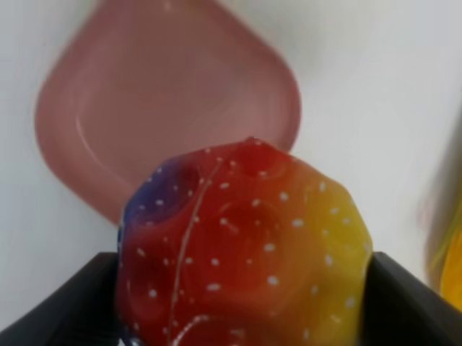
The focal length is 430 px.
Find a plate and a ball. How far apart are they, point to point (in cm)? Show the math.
Plate: pixel (145, 109), depth ≈ 24.1 cm
Ball: pixel (245, 238), depth ≈ 8.7 cm
Difference across the image ≈ 7.0 cm
Depth difference = 24.1 − 8.7 = 15.4 cm
Straight-line distance = √(difference across the image² + depth difference²) = √(7.0² + 15.4²) = 16.9 cm
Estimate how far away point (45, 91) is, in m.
0.246
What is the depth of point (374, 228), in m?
0.227
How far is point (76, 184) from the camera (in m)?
0.250
